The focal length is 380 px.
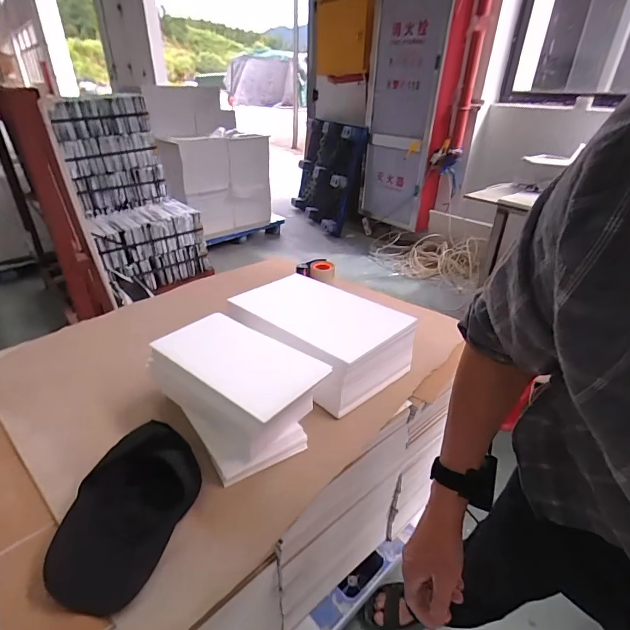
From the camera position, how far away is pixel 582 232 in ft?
0.68

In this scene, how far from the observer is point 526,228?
0.30 meters

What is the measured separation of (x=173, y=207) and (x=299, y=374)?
2348 mm

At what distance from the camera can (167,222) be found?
2.47 metres

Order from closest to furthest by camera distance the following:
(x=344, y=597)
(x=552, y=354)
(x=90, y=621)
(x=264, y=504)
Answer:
(x=552, y=354)
(x=90, y=621)
(x=264, y=504)
(x=344, y=597)

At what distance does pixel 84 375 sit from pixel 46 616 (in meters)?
0.55

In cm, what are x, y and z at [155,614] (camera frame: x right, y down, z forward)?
(-21.2, 39.6, 50.1)

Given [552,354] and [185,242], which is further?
[185,242]

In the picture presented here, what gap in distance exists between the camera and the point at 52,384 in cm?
92.3

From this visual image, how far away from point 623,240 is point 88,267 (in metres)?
1.88

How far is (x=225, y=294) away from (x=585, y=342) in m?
1.36

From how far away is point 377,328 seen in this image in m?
1.02

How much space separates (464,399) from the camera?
1.541 ft

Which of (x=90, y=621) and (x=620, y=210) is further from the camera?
(x=90, y=621)

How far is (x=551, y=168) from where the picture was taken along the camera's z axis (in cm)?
211.0

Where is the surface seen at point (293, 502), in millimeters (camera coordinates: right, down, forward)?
(-39, 332, 678)

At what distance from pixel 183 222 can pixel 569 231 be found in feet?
8.38

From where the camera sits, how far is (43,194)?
147.8 cm

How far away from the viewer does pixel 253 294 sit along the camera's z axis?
1.09 m

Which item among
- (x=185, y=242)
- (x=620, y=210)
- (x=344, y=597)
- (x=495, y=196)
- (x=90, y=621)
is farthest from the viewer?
(x=185, y=242)

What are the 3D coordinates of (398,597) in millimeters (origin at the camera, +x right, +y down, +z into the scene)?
(233, 795, 1084)

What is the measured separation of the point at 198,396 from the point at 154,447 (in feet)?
0.37

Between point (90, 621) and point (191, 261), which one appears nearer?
point (90, 621)
